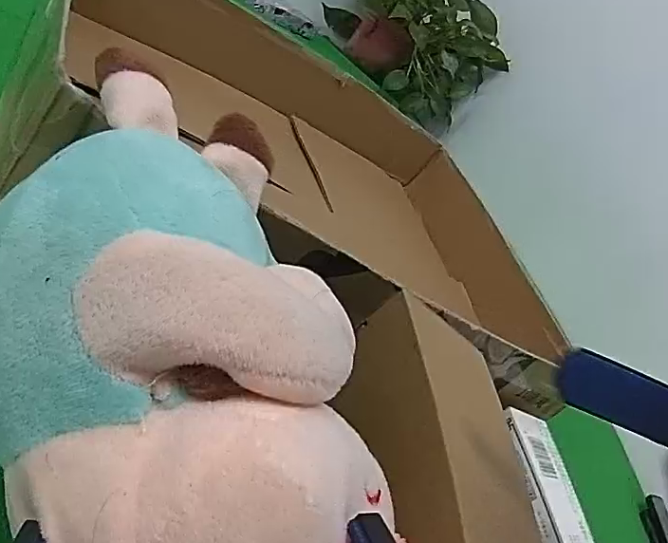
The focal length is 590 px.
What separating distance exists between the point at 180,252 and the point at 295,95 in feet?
1.72

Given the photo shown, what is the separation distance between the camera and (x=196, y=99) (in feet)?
1.58

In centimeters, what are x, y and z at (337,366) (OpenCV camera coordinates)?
(0.1, 2.0, 12.3)

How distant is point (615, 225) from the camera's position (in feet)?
3.11

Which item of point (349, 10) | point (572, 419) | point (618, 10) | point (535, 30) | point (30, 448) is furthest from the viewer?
point (349, 10)

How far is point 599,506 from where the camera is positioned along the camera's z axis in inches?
21.65

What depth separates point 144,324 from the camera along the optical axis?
0.358ft

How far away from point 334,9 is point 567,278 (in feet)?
2.85

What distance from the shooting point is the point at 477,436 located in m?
0.21

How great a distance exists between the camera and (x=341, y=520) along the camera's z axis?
0.342 ft

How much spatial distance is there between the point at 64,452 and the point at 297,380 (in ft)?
0.16

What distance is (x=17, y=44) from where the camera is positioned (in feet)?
1.21

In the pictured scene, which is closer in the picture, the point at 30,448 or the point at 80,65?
the point at 30,448

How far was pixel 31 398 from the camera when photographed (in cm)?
10.8

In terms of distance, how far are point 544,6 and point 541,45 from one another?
12.6 centimetres

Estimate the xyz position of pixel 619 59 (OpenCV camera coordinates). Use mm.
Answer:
(598, -446, 1035)

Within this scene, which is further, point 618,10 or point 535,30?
point 535,30

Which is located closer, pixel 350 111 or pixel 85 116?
pixel 85 116

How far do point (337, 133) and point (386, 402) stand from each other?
48.5 cm

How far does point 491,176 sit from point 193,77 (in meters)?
0.82

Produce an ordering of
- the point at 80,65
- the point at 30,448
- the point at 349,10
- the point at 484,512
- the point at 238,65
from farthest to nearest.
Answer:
the point at 349,10 → the point at 238,65 → the point at 80,65 → the point at 484,512 → the point at 30,448

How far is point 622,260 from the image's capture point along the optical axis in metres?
0.92

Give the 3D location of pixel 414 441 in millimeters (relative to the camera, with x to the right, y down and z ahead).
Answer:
(30, 59, 200)
